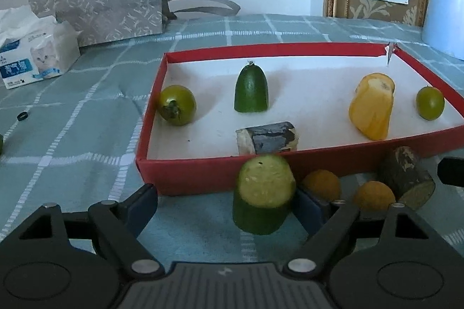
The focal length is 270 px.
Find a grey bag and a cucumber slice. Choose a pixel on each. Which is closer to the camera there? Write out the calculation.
Grey bag: pixel (107, 10), depth ~ 44.2 cm
Cucumber slice: pixel (265, 189), depth ~ 12.2 cm
Depths: 12.2 < 44.2
Answer: cucumber slice
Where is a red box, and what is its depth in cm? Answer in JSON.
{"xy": [174, 177], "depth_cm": 16.2}
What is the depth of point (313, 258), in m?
0.063
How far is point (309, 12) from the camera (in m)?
0.760
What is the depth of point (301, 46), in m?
0.321
